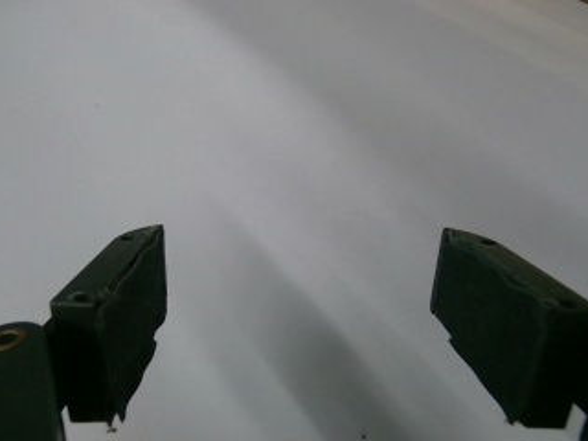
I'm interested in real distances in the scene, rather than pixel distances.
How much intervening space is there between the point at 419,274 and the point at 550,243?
0.04 m

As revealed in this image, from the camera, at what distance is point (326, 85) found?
179mm

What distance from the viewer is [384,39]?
184 millimetres

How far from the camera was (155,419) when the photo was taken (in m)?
0.13

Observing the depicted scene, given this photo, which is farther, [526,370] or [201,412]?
[201,412]

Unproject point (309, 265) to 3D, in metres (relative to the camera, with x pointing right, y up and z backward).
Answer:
(0.005, -0.016, -0.146)

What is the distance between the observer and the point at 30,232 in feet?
0.56

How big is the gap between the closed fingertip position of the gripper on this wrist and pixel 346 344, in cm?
4.4

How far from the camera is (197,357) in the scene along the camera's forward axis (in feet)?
0.45

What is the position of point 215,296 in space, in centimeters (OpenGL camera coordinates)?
(-2.9, -2.8, -14.6)

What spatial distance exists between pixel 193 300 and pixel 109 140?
9.4cm

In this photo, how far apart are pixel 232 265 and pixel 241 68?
0.324 feet

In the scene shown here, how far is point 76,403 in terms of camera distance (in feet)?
0.21

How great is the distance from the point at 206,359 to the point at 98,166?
0.343 ft

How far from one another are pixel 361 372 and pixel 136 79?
0.17 metres

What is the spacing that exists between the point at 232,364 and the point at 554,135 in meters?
0.14

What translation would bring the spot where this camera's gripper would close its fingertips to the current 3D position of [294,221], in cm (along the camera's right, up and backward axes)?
(0.1, 0.6, -4.2)

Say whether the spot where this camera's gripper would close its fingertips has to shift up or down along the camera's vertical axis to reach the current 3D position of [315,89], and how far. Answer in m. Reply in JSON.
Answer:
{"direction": "up", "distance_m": 0.065}

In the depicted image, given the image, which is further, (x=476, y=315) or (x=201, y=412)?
(x=201, y=412)

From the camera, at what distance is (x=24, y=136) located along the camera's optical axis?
0.637ft

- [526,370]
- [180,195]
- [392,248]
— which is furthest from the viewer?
[180,195]

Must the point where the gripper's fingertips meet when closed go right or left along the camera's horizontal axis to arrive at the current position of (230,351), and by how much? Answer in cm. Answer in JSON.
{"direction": "left", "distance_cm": 2.1}

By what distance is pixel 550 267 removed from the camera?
13.7 centimetres

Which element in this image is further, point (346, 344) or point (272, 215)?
point (272, 215)

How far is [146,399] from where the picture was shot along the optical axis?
0.441 ft

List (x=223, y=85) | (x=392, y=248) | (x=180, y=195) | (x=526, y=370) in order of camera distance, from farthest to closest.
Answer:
(x=223, y=85)
(x=180, y=195)
(x=392, y=248)
(x=526, y=370)

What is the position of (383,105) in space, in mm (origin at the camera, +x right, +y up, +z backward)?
(37, 48, -170)
